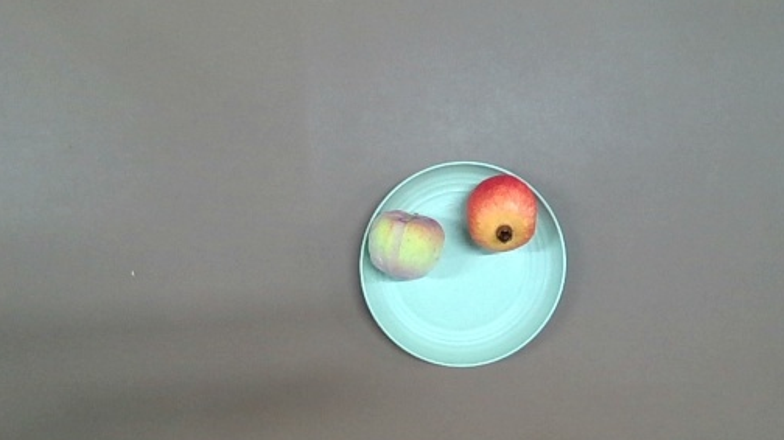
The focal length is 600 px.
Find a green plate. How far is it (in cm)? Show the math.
Position in the image: (483, 302)
Endpoints: (360, 264), (565, 264)
Apparent size = 565 - 360 = 205 px
True size ≈ 22.8 cm
Distance = focal length * true size / apparent size = 600 * 22.8 / 205 = 66.7 cm
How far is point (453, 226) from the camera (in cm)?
67.5
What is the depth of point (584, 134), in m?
0.668
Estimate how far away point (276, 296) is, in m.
0.690
